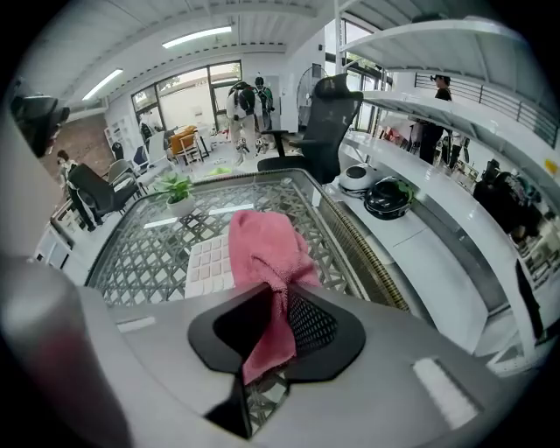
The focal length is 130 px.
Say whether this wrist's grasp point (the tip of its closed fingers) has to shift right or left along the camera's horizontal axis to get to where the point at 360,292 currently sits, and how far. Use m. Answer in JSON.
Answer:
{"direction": "right", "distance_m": 0.118}

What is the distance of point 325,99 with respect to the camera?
0.760 metres

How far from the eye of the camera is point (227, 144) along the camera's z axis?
3.303 meters

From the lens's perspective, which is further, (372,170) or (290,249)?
(372,170)

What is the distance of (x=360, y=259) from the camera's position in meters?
0.183

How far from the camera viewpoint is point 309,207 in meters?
0.290

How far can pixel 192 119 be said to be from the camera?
281.4cm

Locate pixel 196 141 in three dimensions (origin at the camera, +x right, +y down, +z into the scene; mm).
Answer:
(-1803, -1660, 2286)

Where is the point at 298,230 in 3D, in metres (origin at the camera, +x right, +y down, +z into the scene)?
(0.033, 0.021, 0.244)

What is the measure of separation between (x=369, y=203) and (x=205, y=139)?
3.903 meters

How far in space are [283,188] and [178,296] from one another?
32.6 cm

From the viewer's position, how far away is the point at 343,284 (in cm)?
16.4

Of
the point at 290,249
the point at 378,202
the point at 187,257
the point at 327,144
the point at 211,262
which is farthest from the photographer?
the point at 378,202

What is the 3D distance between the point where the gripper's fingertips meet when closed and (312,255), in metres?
0.113

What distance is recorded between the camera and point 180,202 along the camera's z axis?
0.763 ft

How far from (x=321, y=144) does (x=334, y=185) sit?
29.12 inches

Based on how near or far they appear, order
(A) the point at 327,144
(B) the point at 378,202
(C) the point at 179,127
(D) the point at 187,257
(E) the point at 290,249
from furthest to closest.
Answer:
1. (C) the point at 179,127
2. (B) the point at 378,202
3. (A) the point at 327,144
4. (D) the point at 187,257
5. (E) the point at 290,249

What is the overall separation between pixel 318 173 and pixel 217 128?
4263 mm

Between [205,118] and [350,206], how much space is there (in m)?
4.451

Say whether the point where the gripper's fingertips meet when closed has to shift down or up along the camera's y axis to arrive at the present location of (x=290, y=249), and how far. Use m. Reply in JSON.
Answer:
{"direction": "up", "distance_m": 0.025}

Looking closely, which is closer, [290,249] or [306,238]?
[290,249]

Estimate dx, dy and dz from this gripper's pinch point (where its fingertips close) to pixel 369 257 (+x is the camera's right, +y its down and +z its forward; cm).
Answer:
(14.3, 0.6, 6.9)

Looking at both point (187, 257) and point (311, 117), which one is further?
point (311, 117)

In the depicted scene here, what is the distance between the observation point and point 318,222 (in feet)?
0.844

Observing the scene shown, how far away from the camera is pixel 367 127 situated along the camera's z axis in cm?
419.3

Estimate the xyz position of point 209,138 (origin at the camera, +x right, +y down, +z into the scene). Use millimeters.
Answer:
(-2020, -2275, 3121)

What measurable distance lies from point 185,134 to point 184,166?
87.5cm
